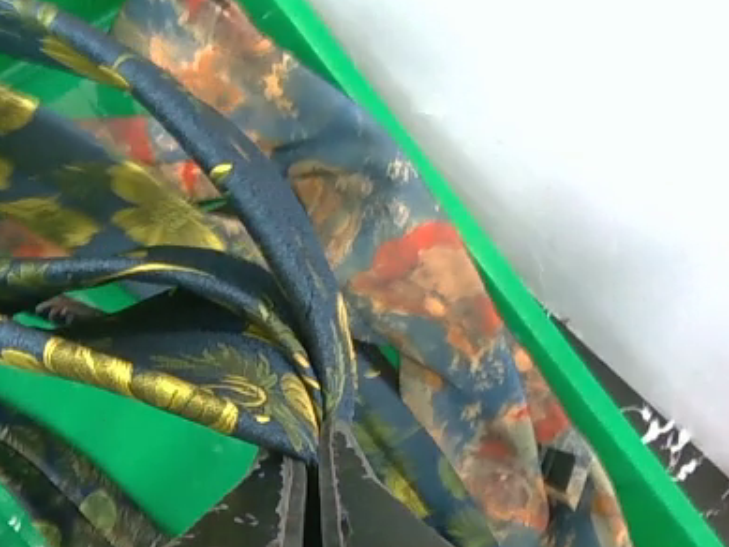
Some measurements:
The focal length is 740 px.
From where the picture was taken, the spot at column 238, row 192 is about fourteen centimetres away.
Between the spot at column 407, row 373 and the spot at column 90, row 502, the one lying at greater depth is the spot at column 407, row 373.
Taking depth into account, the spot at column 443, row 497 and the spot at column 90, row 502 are fourteen centimetres apart.
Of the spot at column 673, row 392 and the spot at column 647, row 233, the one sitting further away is the spot at column 673, row 392.
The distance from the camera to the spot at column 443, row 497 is thirty centimetres.
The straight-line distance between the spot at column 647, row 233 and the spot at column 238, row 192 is twenty-one centimetres.
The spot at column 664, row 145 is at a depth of twenty-six centimetres.
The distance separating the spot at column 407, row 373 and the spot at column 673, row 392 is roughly fourteen centimetres.
